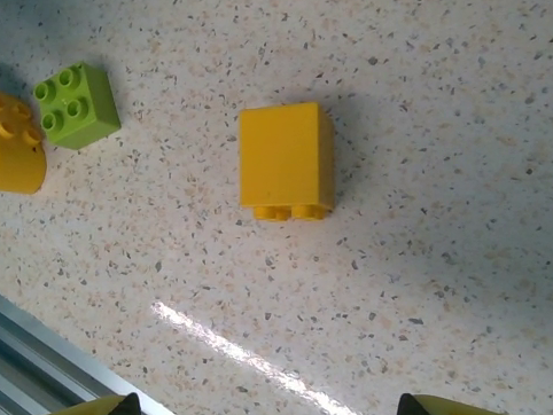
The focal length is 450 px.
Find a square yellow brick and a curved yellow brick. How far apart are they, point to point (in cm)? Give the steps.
Square yellow brick: pixel (286, 161), depth ≈ 17.0 cm
Curved yellow brick: pixel (0, 142), depth ≈ 22.3 cm
Offset in the image plane ≈ 14.2 cm
Depth offset = 22.3 - 17.0 = 5.3 cm
Straight-line distance = sqrt(offset in the image plane^2 + depth offset^2) = sqrt(14.2^2 + 5.3^2) = 15.2 cm
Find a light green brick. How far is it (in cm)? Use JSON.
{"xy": [78, 106], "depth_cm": 21.2}
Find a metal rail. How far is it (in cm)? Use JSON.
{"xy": [32, 351], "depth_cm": 26.3}
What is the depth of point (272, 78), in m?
0.204
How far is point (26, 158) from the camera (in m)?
0.236
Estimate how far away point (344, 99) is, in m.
0.193
